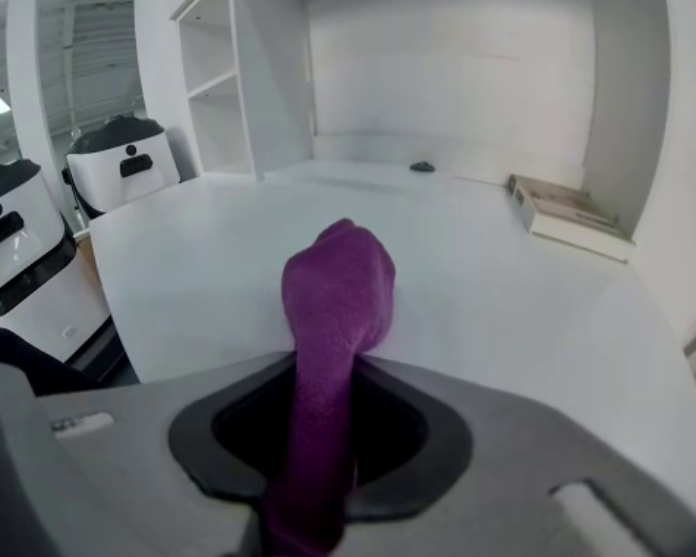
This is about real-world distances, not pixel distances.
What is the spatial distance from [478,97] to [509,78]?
7.8 cm

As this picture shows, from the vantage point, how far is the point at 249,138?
0.388 meters

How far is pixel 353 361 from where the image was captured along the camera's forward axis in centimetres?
10.2

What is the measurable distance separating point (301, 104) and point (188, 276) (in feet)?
1.761

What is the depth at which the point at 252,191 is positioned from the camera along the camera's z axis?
39.1 cm

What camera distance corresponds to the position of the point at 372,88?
1.381ft

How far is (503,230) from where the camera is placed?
25.2cm

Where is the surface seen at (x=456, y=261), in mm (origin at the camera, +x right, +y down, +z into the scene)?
(105, -14, 205)

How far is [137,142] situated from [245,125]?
838 millimetres

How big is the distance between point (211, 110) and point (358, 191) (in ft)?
1.829

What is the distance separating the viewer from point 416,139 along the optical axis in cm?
44.4

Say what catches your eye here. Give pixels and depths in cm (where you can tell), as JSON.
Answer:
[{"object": "flat wooden tray", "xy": [569, 217]}, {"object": "purple cloth", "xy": [337, 293], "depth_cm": 10.8}]

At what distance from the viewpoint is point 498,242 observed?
230mm

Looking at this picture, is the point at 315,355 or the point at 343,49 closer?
the point at 315,355

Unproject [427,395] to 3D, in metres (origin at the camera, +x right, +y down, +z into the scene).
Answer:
(0.027, 0.040, 0.072)

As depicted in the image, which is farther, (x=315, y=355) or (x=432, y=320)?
(x=432, y=320)

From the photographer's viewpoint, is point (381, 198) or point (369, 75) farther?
point (369, 75)

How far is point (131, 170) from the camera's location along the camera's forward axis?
0.657m
